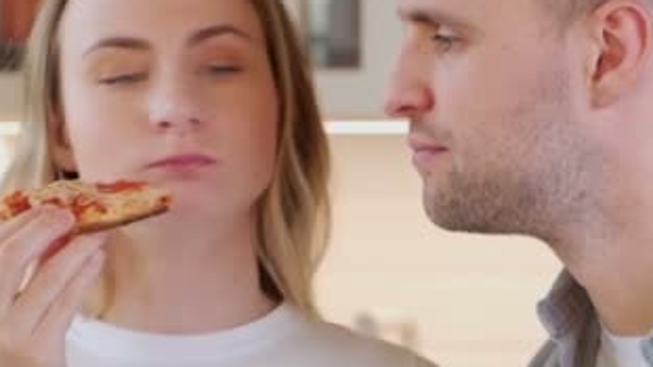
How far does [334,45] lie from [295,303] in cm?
93

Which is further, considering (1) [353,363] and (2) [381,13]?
(2) [381,13]

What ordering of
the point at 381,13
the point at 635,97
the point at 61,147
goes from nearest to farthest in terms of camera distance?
the point at 635,97
the point at 61,147
the point at 381,13

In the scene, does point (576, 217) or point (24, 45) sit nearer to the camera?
point (576, 217)

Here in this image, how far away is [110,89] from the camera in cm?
179

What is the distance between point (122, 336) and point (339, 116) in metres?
1.00

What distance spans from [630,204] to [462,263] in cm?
141

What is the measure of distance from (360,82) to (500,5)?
1141mm

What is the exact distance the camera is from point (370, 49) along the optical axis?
108 inches

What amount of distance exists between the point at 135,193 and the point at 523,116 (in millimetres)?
348

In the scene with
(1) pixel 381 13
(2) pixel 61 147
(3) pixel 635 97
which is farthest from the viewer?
(1) pixel 381 13

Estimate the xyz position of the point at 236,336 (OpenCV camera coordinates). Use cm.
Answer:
(-8, 14, 183)

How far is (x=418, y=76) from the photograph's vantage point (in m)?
1.65

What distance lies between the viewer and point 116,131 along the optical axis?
178 cm

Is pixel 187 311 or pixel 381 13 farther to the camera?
pixel 381 13

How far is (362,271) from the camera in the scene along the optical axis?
3056 mm

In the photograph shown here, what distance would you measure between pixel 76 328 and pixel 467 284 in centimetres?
124

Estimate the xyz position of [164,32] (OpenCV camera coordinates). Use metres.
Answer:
(-0.14, -0.14, 1.78)

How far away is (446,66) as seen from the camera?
1641mm

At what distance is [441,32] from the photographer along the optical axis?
1.64 m

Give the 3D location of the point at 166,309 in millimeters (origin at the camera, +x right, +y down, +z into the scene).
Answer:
(-147, 116, 1831)

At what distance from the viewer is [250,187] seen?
1814 millimetres

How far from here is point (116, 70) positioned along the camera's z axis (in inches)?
70.3
